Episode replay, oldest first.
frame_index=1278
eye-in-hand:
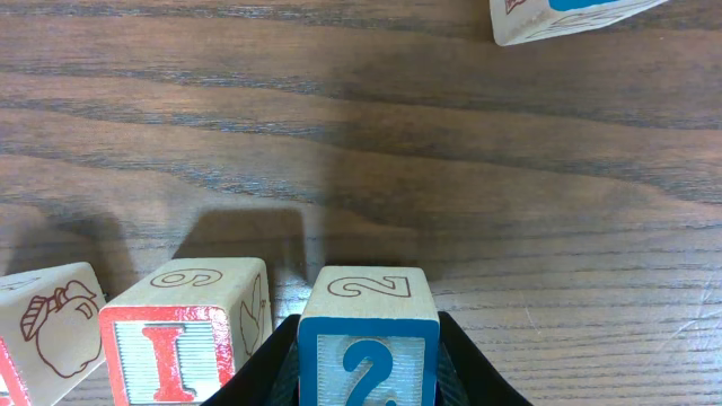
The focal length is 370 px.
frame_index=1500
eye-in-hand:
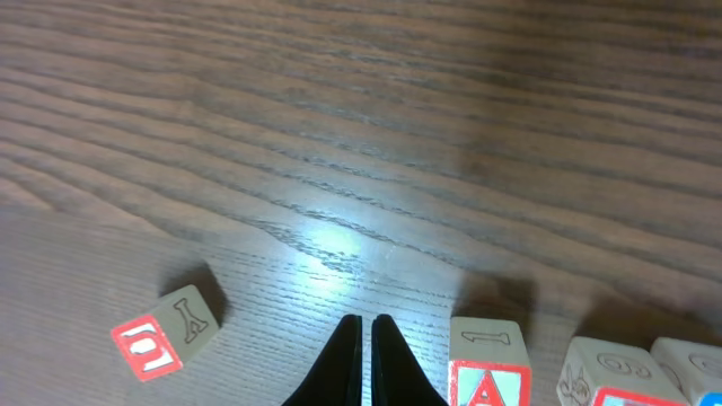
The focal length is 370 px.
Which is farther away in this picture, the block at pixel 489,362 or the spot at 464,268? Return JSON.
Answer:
{"result": "spot at 464,268"}
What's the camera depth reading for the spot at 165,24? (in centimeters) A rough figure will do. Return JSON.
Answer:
{"result_cm": 16}
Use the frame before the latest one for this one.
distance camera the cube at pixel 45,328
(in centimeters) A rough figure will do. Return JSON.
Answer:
{"result_cm": 9}
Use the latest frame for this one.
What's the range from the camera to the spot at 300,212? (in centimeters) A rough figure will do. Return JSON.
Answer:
{"result_cm": 17}
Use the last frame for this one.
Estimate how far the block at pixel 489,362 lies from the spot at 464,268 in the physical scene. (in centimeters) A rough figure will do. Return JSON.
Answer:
{"result_cm": 4}
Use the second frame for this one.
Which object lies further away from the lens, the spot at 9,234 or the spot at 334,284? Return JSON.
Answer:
{"result": "spot at 9,234"}
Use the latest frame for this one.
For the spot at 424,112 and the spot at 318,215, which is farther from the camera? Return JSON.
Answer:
{"result": "spot at 318,215"}
